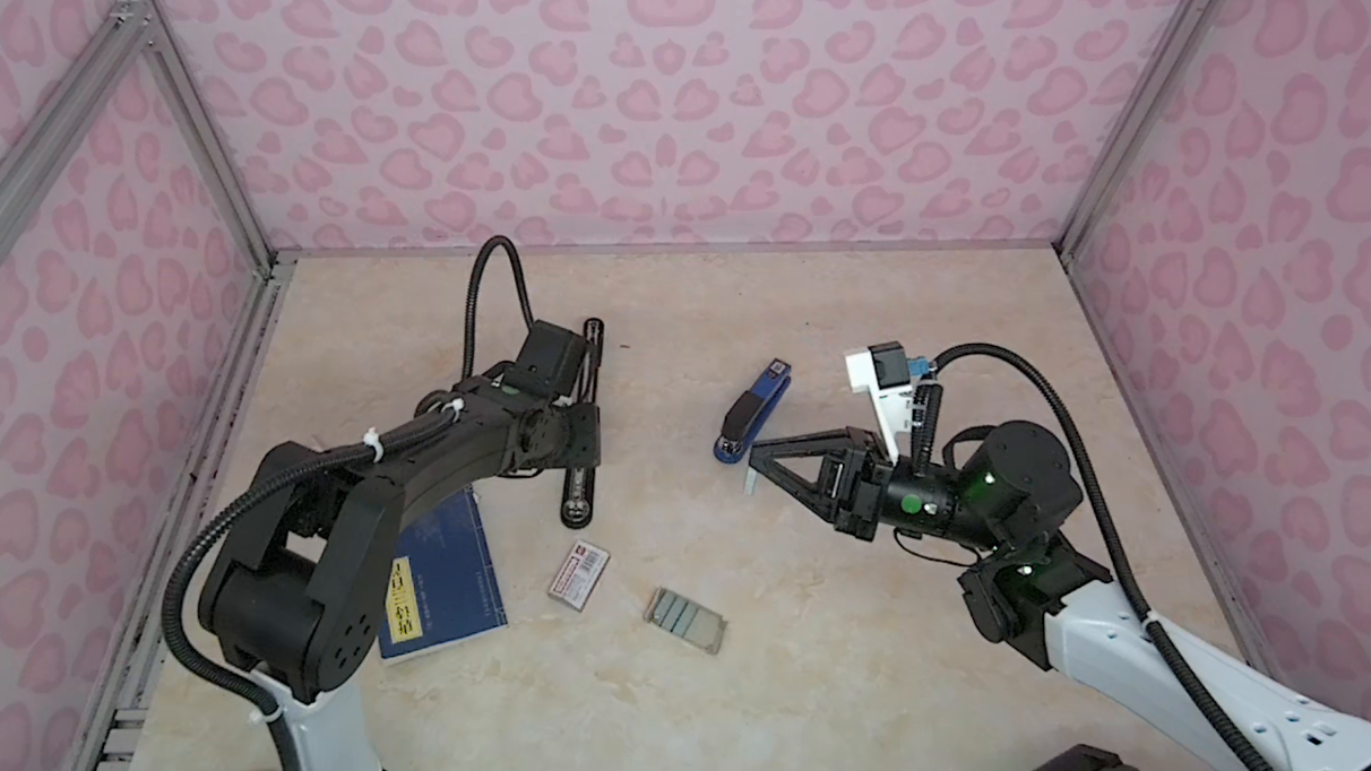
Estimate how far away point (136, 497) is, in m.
0.97
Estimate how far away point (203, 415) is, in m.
1.10
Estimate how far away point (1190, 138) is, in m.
1.03
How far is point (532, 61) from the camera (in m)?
1.03
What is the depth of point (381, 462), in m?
0.55
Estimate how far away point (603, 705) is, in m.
0.83
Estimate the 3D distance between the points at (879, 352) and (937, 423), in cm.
6.8
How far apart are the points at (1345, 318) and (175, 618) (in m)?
1.02
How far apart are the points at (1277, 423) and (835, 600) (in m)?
0.51
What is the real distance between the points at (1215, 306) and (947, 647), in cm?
51.9
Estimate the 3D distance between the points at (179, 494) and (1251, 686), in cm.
105.2
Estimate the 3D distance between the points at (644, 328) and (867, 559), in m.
0.41
